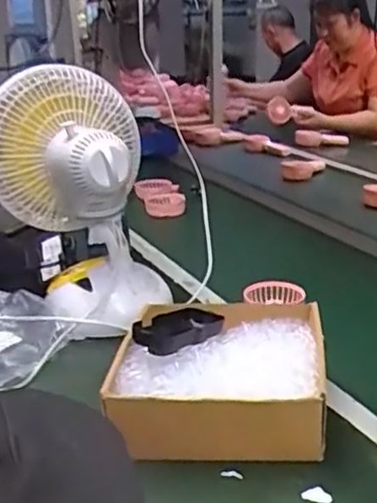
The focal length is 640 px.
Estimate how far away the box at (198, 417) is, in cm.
67.7
